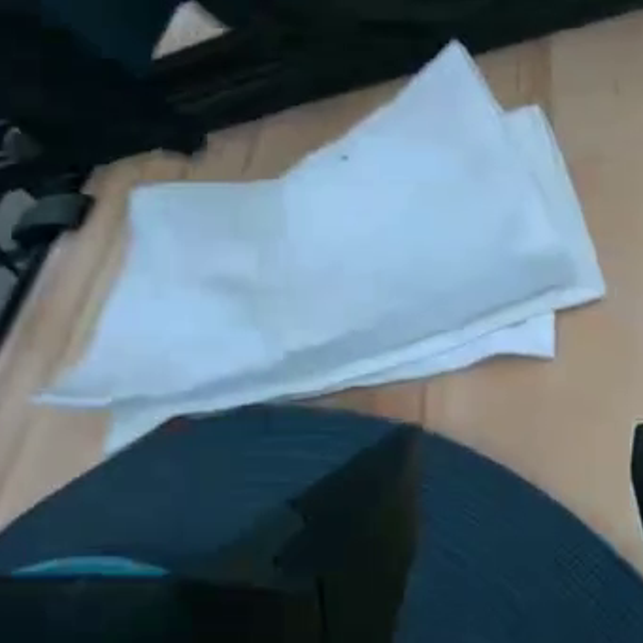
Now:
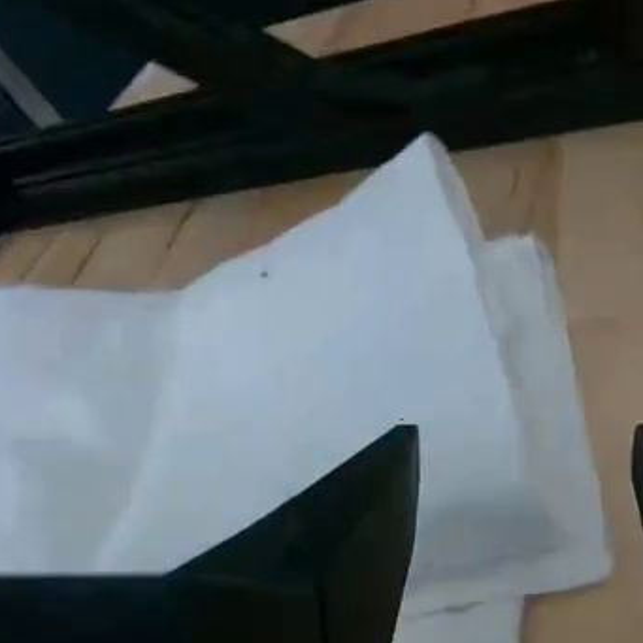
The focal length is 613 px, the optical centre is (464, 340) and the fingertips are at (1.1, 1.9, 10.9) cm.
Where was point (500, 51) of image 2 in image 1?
out of view
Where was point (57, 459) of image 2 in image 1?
[222, 292]
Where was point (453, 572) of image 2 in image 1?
[509, 304]
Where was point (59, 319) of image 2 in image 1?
[201, 204]
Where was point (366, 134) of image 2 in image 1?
[403, 49]
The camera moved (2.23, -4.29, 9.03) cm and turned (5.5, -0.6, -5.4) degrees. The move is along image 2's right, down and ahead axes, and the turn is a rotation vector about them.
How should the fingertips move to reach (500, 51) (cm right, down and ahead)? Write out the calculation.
In image 1: out of view, so can't triangulate
Depth ≈ 26.9 cm
Right of the camera = (x - centre x) · depth / focal length = (500 - 464) · 26.9 / 613 = 1.6 cm
Down from the camera = (y - centre y) · depth / focal length = (51 - 340) · 26.9 / 613 = -12.7 cm
Offset = (right, down, depth) - fingertips = (1.6, -12.7, 26.9) - (1.1, 1.9, 10.9) = (0.5, -14.6, 16.0) cm
If I closed now, would that point be between the fingertips? no
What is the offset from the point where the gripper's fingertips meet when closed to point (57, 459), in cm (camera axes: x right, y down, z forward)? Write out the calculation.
In image 1: (222, 292)
Lens distortion: small
With the camera's turn undone = (222, 292) rotated by (-5.5, 0.6, 5.4) degrees = (233, 329)
Parallax in x = 233 - 57 = 176 px
Pixels from centre = 233 - 464 = -231 px
Depth = (focal length · move right - pixels from centre · move ahead) / parallax = (613 · 2.23 - (-231) · 9.03) / 176 = (1366.99 - (-2085.93)) / 176 = 3452.92 / 176 = 19.6 cm
Right of the camera = (x - centre x) · depth / focal length = (57 - 464) · 19.6 / 613 = -13.0 cm
Down from the camera = (y - centre y) · depth / focal length = (459 - 340) · 19.6 / 613 = 3.8 cm
Offset = (right, down, depth) - fingertips = (-13.0, 3.8, 19.6) - (1.1, 1.9, 10.9) = (-14.1, 1.9, 8.7) cm
If I closed now, would that point be between the fingertips? no
